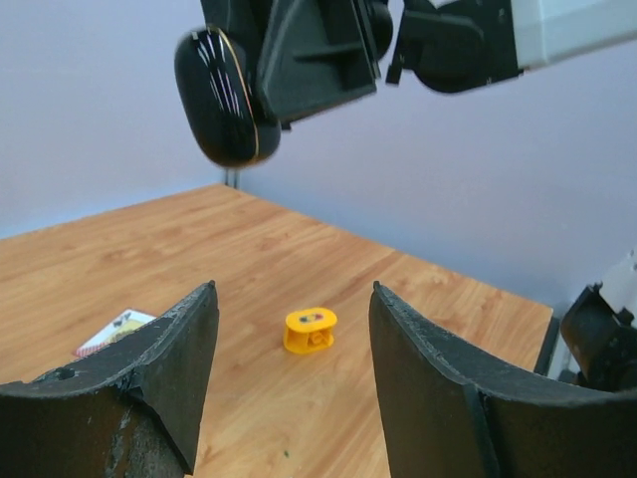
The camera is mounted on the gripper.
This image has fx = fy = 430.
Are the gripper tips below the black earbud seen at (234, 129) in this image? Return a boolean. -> true
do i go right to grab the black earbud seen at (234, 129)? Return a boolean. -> false
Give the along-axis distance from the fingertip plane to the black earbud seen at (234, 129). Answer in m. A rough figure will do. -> 0.05 metres
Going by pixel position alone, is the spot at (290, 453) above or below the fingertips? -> below
